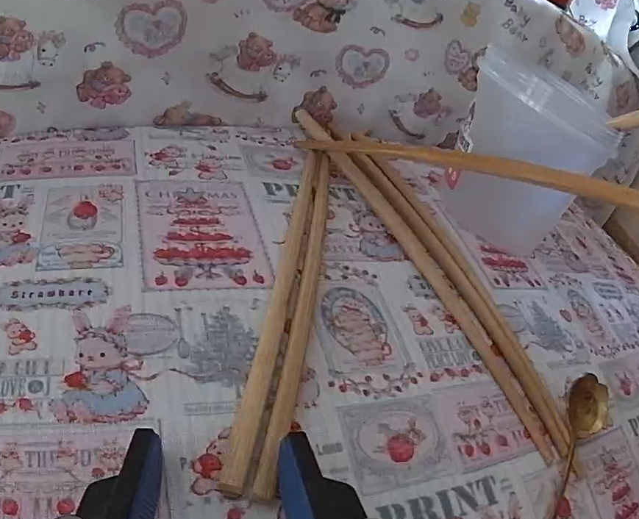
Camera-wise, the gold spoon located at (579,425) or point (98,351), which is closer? point (98,351)
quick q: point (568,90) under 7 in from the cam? no
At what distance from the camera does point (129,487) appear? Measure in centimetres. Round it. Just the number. 8
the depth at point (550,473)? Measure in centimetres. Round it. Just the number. 16
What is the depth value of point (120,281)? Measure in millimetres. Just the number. 159
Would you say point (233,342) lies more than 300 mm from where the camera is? no
